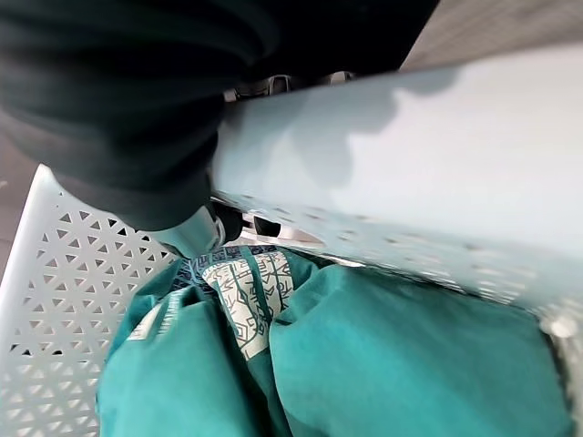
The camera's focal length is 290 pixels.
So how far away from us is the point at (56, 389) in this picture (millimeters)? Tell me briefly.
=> In camera coordinates, the point at (56, 389) has a depth of 182 mm.
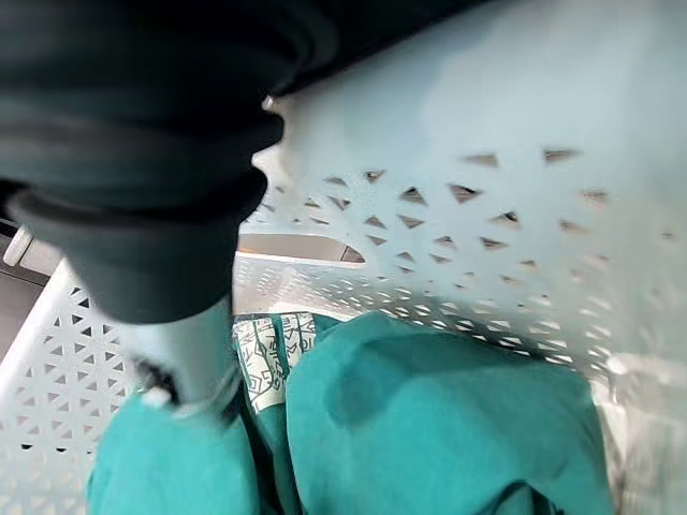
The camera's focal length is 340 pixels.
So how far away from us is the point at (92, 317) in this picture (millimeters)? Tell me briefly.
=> In camera coordinates, the point at (92, 317) has a depth of 193 mm.
